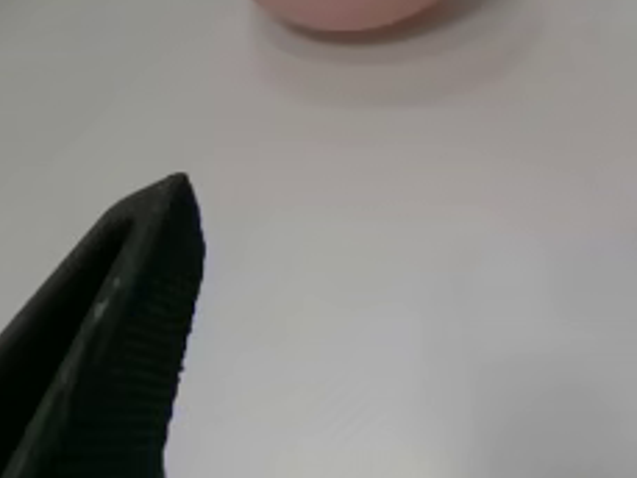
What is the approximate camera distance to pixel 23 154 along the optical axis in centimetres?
45.1

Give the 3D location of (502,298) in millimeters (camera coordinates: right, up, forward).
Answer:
(69, -22, 329)

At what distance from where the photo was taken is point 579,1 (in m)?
0.455

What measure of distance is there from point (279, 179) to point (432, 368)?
0.414ft

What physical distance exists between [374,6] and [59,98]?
0.168 m

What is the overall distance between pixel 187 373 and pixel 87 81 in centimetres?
20.9

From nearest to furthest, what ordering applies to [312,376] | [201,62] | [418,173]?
[312,376], [418,173], [201,62]

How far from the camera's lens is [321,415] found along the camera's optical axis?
310mm

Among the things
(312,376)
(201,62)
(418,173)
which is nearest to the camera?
(312,376)

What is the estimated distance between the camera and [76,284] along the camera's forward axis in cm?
10.1

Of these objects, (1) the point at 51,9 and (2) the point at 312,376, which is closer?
(2) the point at 312,376

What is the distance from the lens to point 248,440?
0.310 m

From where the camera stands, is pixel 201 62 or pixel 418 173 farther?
pixel 201 62

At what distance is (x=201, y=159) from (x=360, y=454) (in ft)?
0.579

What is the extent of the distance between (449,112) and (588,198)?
8.5 cm

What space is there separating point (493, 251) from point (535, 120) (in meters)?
0.082

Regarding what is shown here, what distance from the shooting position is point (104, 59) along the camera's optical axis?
49.7cm

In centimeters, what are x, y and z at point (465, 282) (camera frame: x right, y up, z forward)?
(5.7, -1.6, 33.8)

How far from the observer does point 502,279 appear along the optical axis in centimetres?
33.5

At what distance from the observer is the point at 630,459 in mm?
273

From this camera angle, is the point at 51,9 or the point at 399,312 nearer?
the point at 399,312

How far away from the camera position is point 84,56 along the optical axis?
1.650ft

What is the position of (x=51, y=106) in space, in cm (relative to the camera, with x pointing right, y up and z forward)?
(-13.0, 6.6, 47.4)
